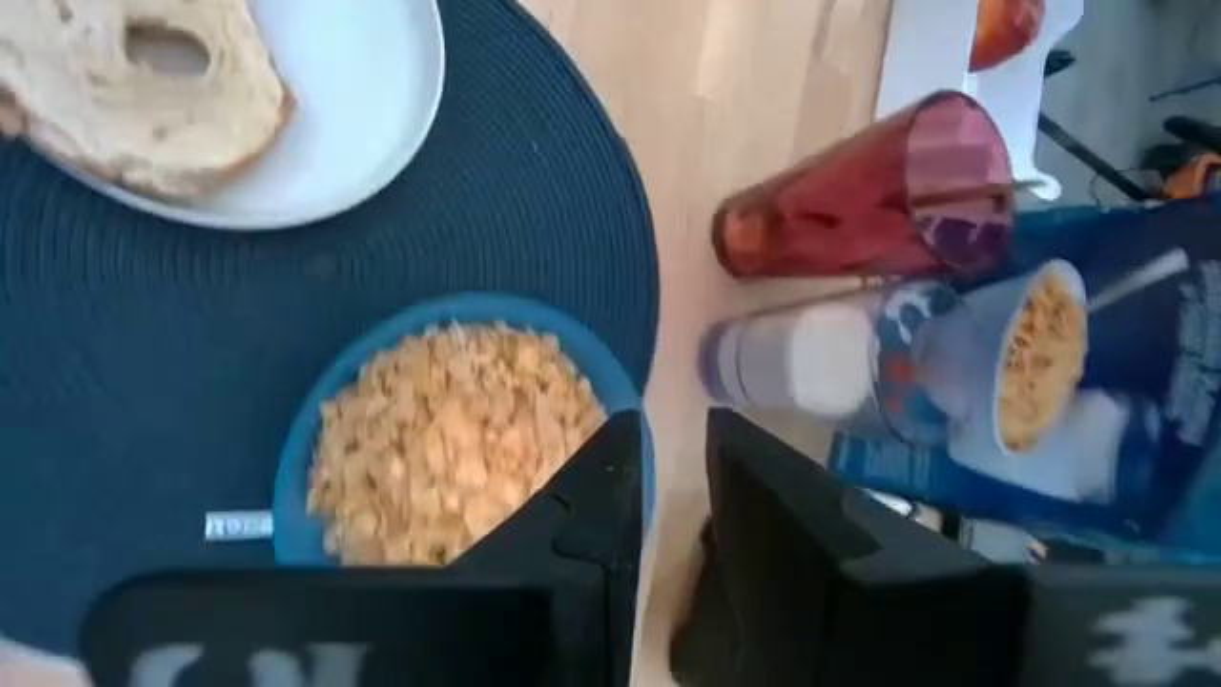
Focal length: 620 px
(1) Does the red cup have a width smaller than 5 inches?
Solution: Yes.
(2) Judging by the image, which way, down or up, should the red cup go to reach the white plate at pixel column 357, row 54?
Solution: Up.
(3) Which horizontal direction in the frame leads the toasted round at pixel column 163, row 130 to the red cup?
Solution: Right.
